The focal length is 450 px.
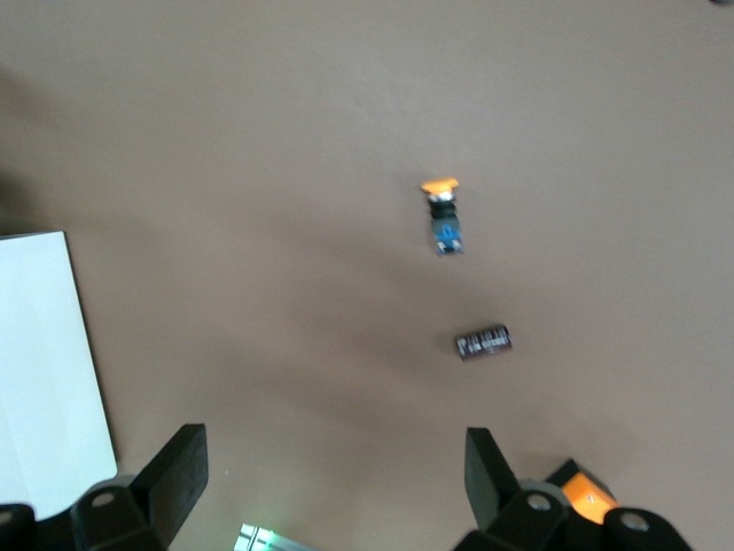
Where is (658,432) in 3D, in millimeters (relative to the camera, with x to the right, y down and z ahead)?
(364, 195, 553)

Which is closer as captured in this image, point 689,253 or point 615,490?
point 689,253

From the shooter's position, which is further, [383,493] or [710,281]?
[383,493]

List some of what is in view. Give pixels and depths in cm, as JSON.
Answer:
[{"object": "orange-capped button", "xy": [444, 214], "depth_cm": 48.4}]

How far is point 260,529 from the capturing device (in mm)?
643

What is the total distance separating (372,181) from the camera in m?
0.513

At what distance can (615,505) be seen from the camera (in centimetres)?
53.3

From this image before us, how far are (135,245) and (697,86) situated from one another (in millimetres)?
664

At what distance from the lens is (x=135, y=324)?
58.3 cm

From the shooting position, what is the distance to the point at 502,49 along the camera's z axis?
1.535 ft

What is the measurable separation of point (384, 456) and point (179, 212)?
41.1 centimetres

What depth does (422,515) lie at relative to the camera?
0.613 m

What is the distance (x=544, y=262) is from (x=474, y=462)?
0.423 metres

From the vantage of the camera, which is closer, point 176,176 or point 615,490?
point 176,176

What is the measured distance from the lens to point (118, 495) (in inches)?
4.32

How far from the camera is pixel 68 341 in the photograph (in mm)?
558

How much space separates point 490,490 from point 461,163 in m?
0.430

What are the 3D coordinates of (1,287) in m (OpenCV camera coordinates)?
(-0.393, 0.011, 0.469)
